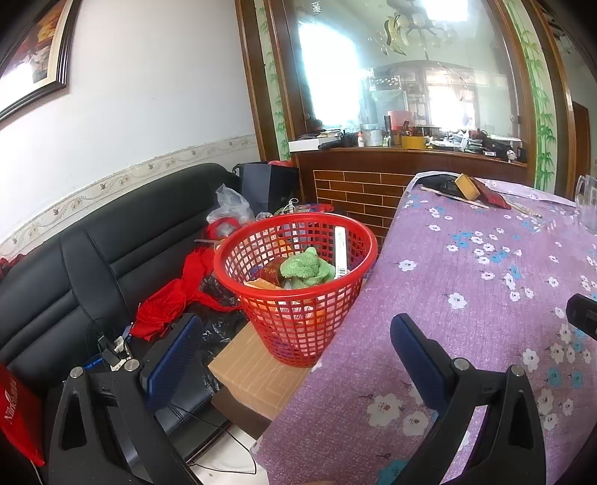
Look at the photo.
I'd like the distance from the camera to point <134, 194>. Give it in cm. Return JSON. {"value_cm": 84.0}
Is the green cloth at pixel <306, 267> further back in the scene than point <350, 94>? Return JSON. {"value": false}
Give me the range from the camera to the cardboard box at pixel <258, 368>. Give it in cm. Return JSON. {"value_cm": 32.0}
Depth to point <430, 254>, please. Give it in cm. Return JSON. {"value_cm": 27.5}
